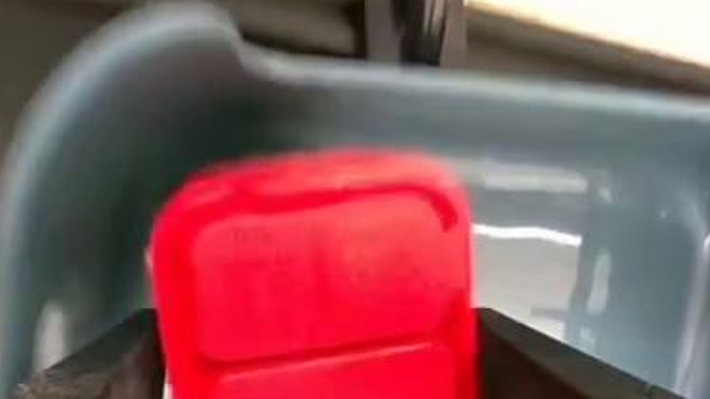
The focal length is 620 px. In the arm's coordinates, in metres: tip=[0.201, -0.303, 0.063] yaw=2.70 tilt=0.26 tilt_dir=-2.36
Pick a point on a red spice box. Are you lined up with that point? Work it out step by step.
Red spice box: at (318, 364)
Spot straight below the gripper: (330, 339)
Gap right in the image ≈ -0.004 m
Gap up in the image ≈ 0.000 m
Image right, in the arm's axes = (cos(yaw), sin(yaw)) = (cos(2.70), sin(2.70)) = (-0.904, 0.427)
Image up, in the arm's axes = (-sin(yaw), cos(yaw)) = (-0.427, -0.904)
Move = gap right * image right + gap up * image up = -0.004 * (-0.904, 0.427) + 0.000 * (-0.427, -0.904) = (0.004, -0.002) m
Goal = tip + move = (0.201, -0.303) + (0.004, -0.002) = (0.205, -0.305) m
Length of the move = sqrt(0.004^2 + (-0.002)^2) = 0.004 m
Lined up (within 0.02 m)? 0.004 < 0.02, so yes
